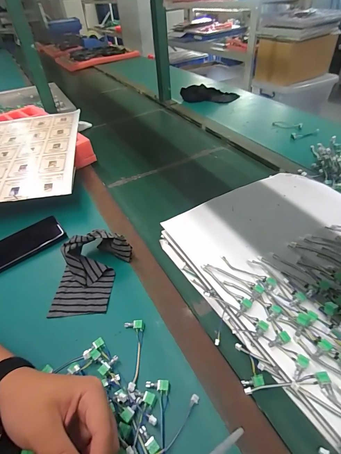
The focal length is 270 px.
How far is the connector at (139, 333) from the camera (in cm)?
35.9
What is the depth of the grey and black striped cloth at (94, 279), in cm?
44.0
